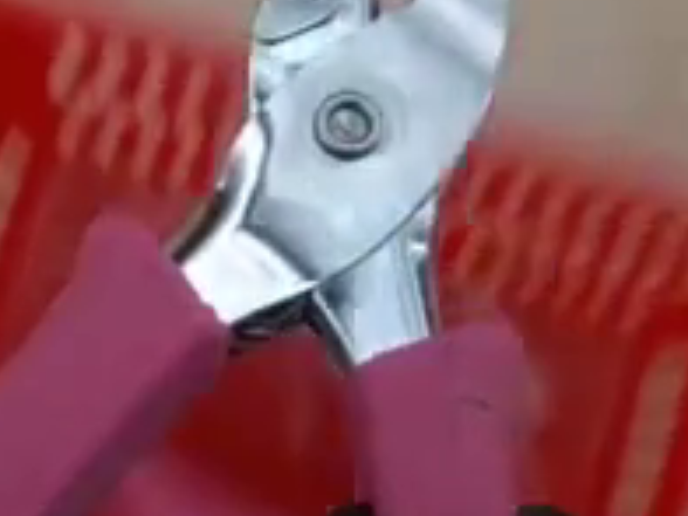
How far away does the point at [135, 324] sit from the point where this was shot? Around 96 millimetres.
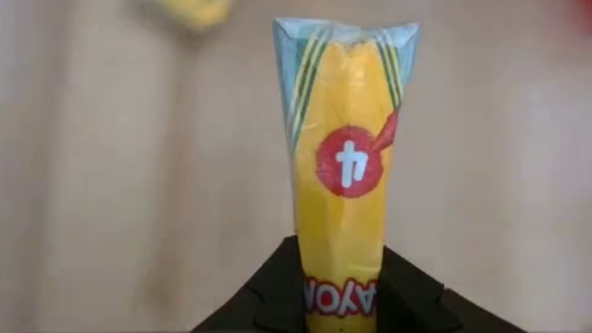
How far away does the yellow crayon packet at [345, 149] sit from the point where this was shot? Around 75 millimetres.
